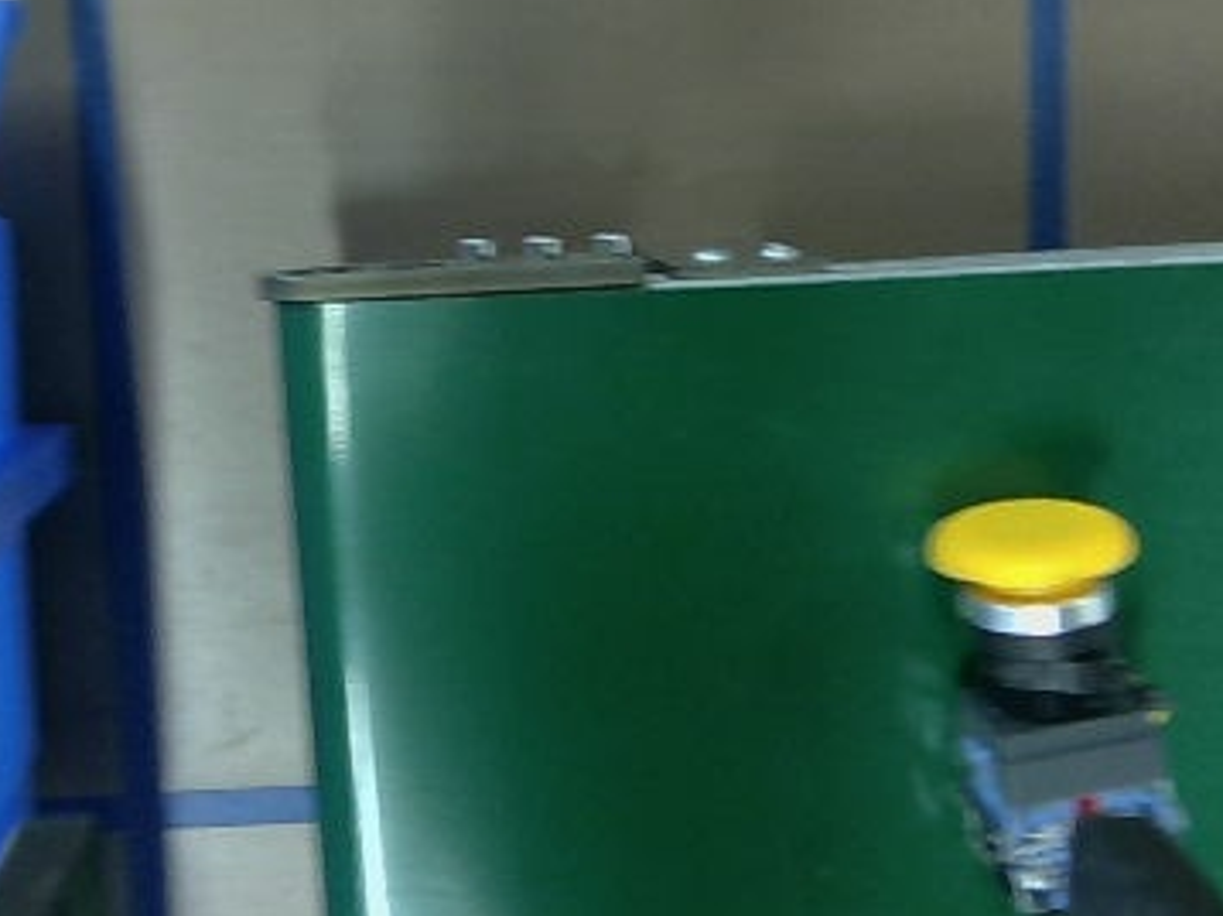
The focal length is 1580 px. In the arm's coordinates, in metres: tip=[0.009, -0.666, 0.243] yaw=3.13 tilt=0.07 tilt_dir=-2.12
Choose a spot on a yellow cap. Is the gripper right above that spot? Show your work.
Yellow cap: pixel (1033, 548)
Spot straight below the gripper: (514, 503)
Error right in the image: about 0.107 m
Error up in the image: about -0.009 m
Image right, in the arm's axes = (cos(yaw), sin(yaw)) = (cos(3.13), sin(3.13)) = (-1.000, 0.012)
Image up, in the arm's axes = (-sin(yaw), cos(yaw)) = (-0.012, -1.000)
Move = error right * image right + error up * image up = 0.107 * (-1.000, 0.012) + (-0.009) * (-0.012, -1.000) = (-0.107, 0.010) m
Goal = tip + move = (0.009, -0.666) + (-0.107, 0.010) = (-0.098, -0.656) m
Distance to move = sqrt((-0.107)^2 + 0.010^2) = 0.107 m
Lined up (within 0.02 m)? 0.107 >= 0.02, so no
